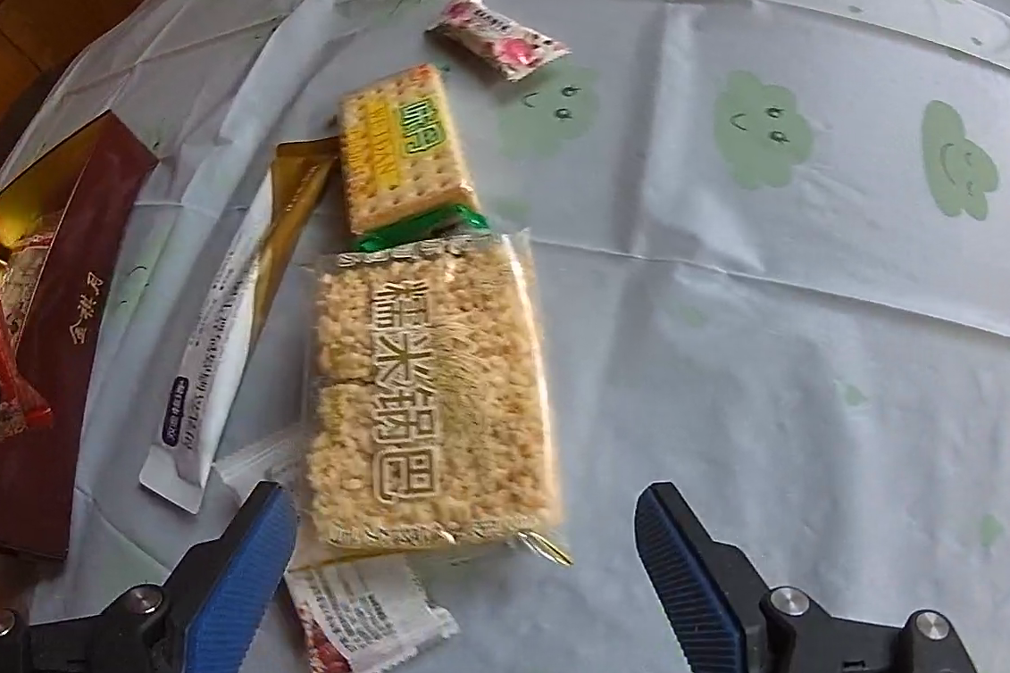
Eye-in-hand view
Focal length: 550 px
After a quarter turn clockwise, is the green cracker pack at 400,152 below or above the long white-and-gold sachet at 235,339? Answer: below
To push the long white-and-gold sachet at 235,339 off the farther of the photo's left and right edges, which side of it do I poke, right or left? Answer: left
In pixel coordinates with the origin at the top-left and y increasing downward, which has the smaller y value: the puffed rice cake pack at 431,393 or the small white packet at 369,616? Answer: the puffed rice cake pack
Does the pink-flowered candy bar miss out on being the more distant of it and the small white packet at 369,616 from the lens? Answer: no
